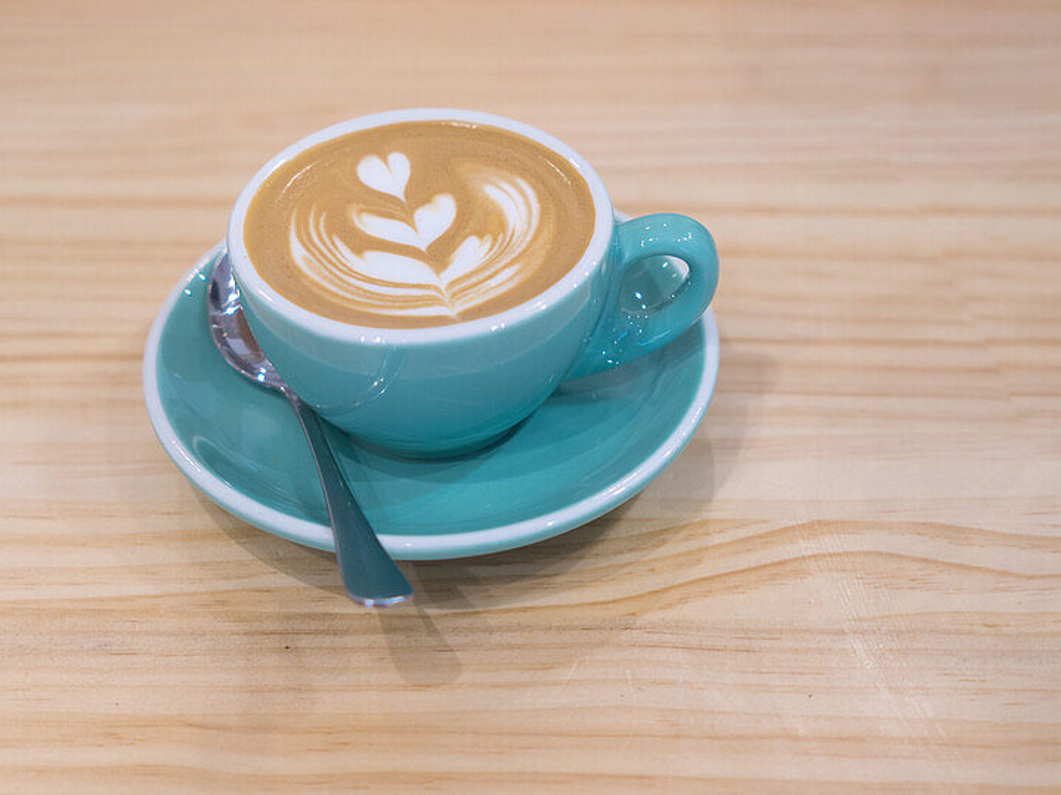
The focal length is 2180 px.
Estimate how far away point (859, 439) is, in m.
0.610
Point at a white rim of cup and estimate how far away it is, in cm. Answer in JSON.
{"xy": [430, 331], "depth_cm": 54.0}
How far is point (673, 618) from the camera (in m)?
0.557
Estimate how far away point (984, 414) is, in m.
0.617
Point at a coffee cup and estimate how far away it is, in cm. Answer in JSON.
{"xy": [448, 275], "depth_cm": 57.0}
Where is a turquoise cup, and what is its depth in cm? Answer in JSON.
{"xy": [486, 347], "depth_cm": 54.3}
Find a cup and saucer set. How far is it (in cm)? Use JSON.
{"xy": [441, 381], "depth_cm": 54.6}
